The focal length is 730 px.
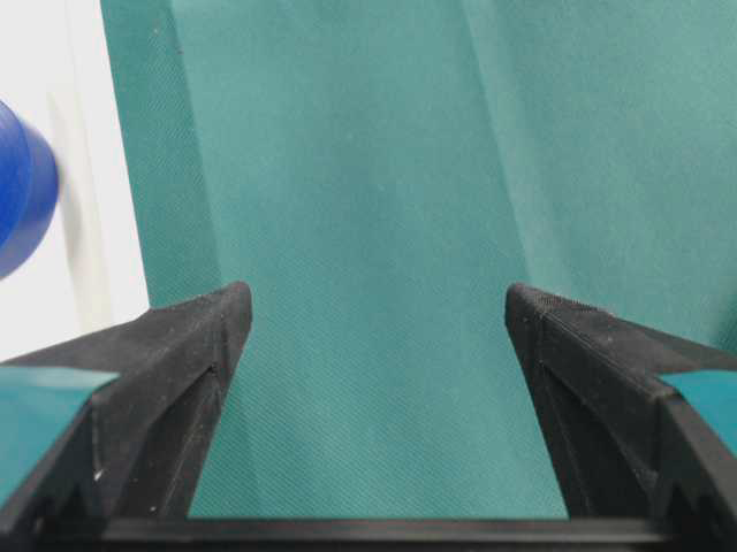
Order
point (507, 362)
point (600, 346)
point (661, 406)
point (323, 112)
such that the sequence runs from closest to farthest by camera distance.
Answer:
point (661, 406) < point (600, 346) < point (507, 362) < point (323, 112)

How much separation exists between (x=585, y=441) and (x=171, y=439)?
0.246ft

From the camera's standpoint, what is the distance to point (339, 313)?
0.25 m

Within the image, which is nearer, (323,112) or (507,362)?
(507,362)

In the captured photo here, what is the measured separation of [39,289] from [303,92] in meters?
0.12

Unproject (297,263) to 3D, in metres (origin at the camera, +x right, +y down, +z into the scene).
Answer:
(-0.021, -0.002, 0.258)

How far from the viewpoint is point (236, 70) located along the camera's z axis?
0.895ft

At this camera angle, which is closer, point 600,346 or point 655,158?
point 600,346

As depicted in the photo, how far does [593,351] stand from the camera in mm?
113

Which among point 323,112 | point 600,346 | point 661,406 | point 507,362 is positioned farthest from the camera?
point 323,112

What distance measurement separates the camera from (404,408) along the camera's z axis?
245mm

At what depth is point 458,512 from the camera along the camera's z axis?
0.24 m

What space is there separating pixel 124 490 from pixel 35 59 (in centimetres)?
21.1

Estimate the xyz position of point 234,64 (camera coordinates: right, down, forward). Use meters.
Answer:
(-0.046, -0.077, 0.273)

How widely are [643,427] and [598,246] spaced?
0.16 m

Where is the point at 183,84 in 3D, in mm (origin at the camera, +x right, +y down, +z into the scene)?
(-65, -70, 274)

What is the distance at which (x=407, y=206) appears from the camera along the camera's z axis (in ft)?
0.84

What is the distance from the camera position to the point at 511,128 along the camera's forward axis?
259 millimetres

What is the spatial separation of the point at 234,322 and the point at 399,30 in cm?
15.8

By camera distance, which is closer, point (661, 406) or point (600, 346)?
point (661, 406)

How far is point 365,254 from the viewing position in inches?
10.08

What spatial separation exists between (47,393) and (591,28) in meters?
0.23

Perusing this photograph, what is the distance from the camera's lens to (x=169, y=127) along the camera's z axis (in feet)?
0.89
